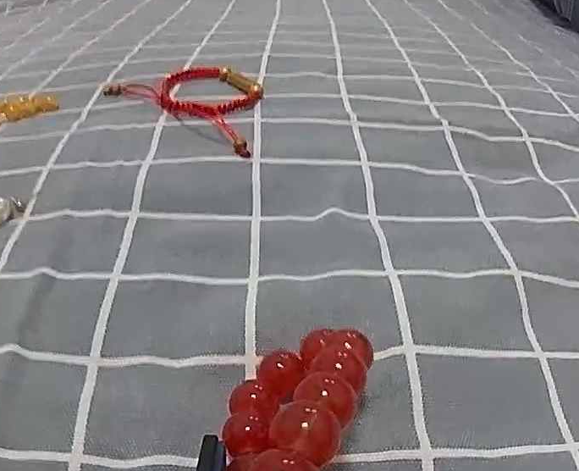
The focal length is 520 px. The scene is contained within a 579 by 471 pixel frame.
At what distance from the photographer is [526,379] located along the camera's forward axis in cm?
15.2

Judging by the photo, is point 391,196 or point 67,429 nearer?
point 67,429

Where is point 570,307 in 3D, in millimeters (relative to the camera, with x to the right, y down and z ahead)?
(108, 23, 179)

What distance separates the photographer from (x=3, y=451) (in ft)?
0.396

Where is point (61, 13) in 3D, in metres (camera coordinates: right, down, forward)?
(-0.253, -0.266, 0.523)

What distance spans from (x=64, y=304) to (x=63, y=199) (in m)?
0.065

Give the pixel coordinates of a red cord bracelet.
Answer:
[200, 90]

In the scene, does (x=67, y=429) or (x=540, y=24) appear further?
(x=540, y=24)

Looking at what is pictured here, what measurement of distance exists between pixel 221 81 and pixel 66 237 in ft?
0.529

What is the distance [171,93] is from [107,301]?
0.557 ft

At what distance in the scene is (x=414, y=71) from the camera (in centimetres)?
34.3

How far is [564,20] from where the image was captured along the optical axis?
634mm

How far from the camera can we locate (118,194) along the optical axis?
0.710 feet

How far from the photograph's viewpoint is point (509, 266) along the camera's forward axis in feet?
0.634

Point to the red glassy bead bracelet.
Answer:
(297, 427)

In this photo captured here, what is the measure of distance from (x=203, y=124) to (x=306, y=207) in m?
0.084

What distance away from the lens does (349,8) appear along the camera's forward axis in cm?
51.1

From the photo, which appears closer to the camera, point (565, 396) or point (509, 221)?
point (565, 396)

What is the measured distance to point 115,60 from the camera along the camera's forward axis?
0.356 m
